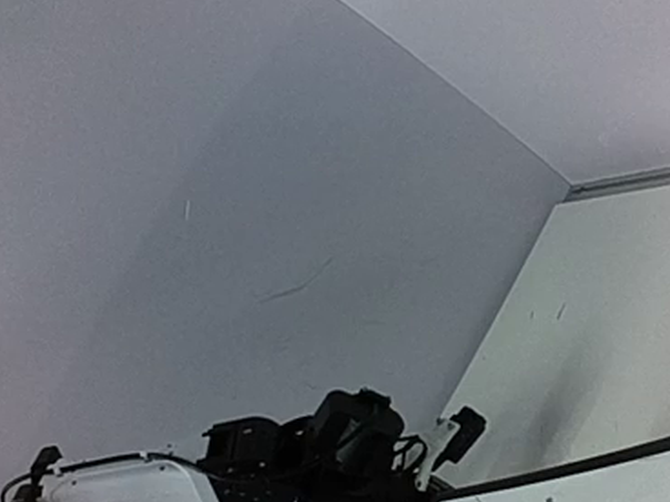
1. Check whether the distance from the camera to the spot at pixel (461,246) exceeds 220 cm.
no
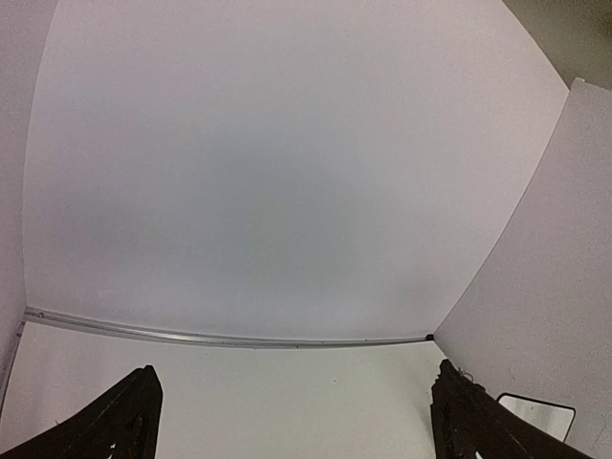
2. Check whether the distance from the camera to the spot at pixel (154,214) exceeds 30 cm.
yes
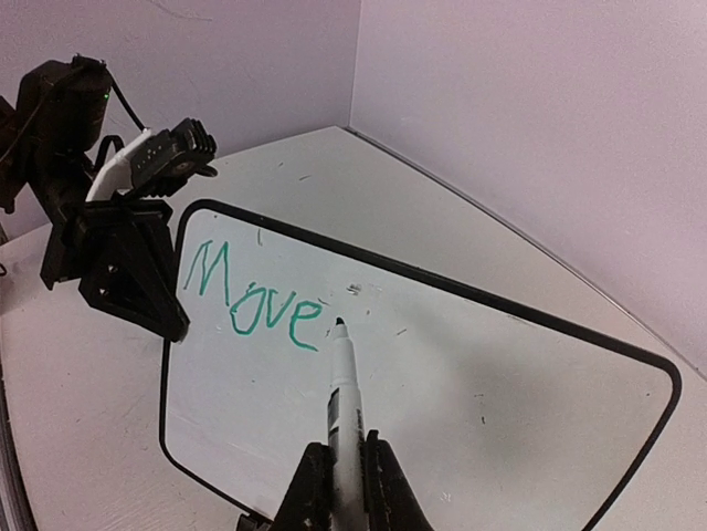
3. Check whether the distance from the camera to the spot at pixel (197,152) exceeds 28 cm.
no
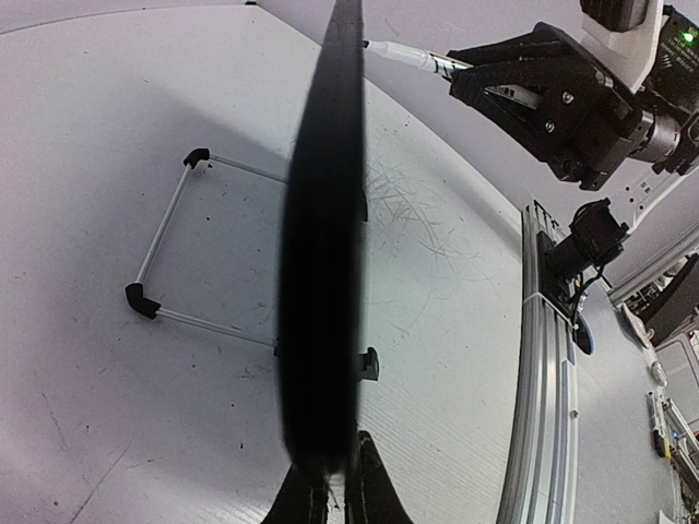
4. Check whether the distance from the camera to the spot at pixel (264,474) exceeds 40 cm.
no
